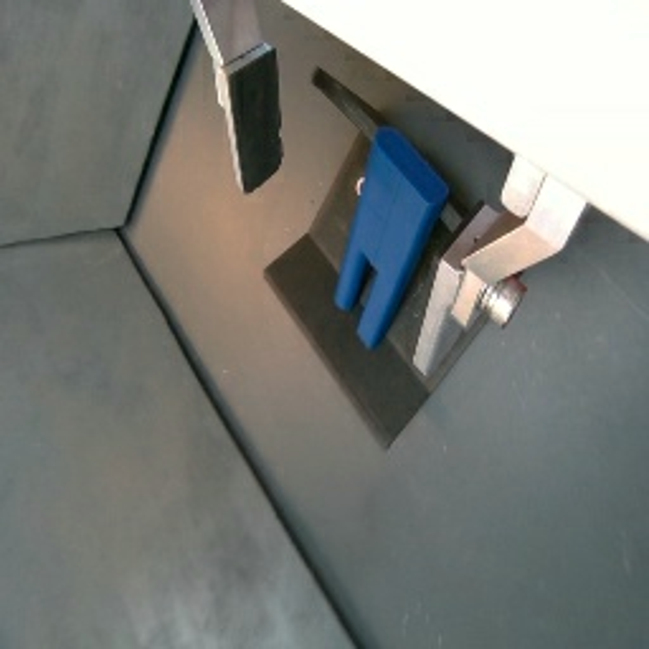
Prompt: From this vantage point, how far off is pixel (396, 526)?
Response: 10.9 inches

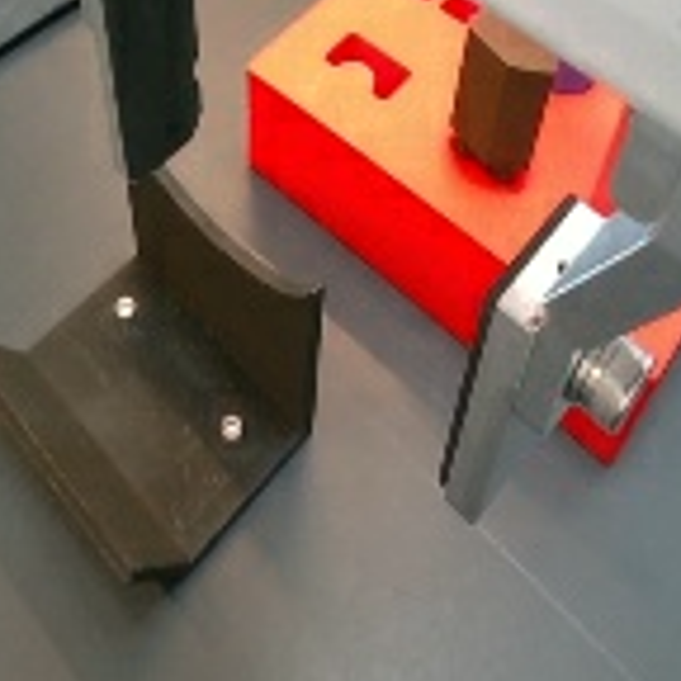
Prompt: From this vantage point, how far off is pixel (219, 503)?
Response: 12.4 inches

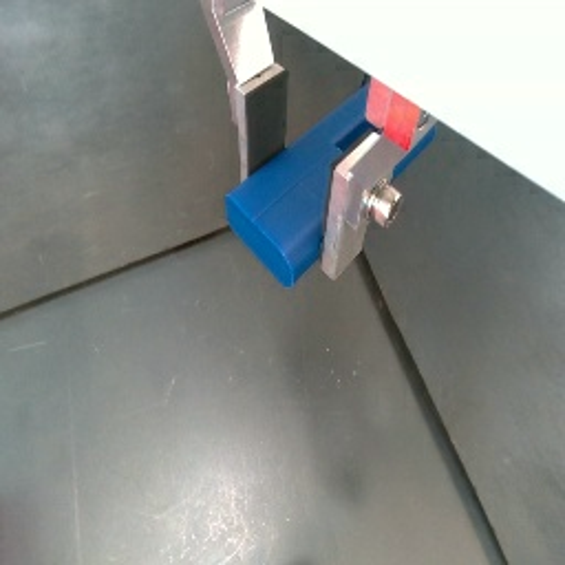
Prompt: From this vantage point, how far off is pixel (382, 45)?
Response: 3.0 inches

